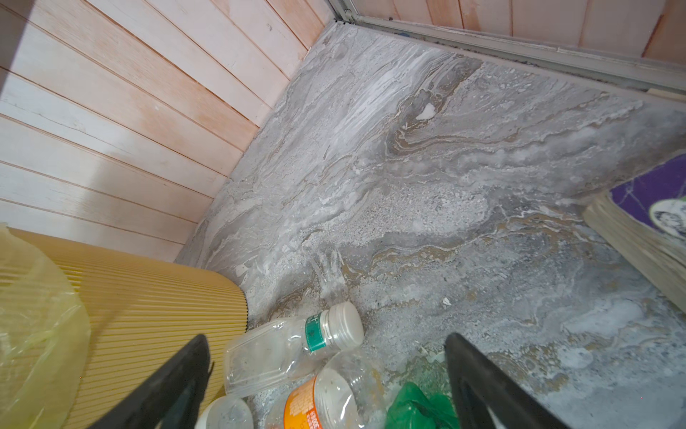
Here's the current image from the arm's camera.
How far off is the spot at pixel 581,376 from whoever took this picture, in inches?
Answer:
The range from the camera to the spot at pixel 581,376 is 6.1 in.
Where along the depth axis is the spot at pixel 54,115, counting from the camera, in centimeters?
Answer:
Relative to the camera, the spot at pixel 54,115 sits at a depth of 38.2 cm.
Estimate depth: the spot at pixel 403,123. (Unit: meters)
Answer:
Seen from the camera, the spot at pixel 403,123 lies at a depth of 0.298 m.
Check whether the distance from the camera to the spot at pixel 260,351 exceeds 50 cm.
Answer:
no
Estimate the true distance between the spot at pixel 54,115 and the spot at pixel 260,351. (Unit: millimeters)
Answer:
The Euclidean distance from the spot at pixel 54,115 to the spot at pixel 260,351 measures 479 mm.
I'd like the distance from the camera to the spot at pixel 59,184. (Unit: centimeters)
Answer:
The camera is separated from the spot at pixel 59,184 by 43.7 cm.
